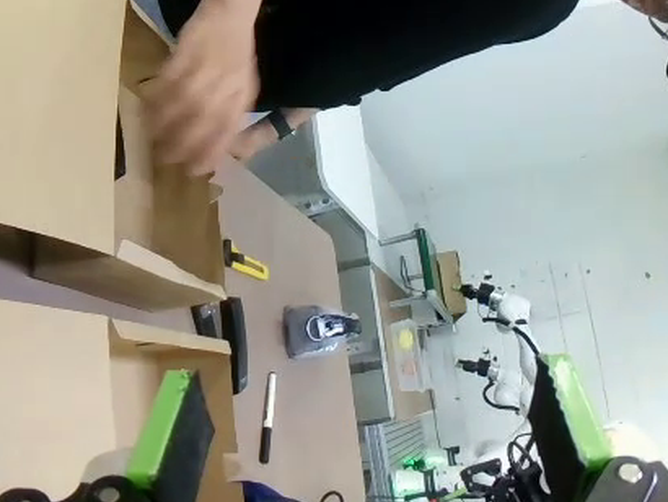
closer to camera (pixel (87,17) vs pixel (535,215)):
pixel (87,17)
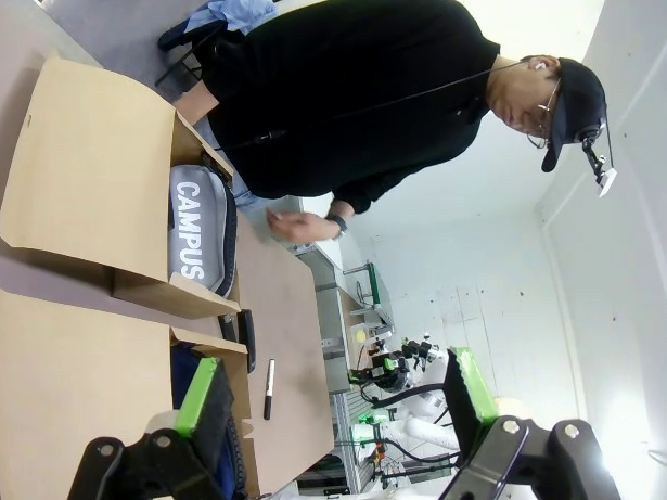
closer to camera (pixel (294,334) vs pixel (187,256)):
pixel (187,256)
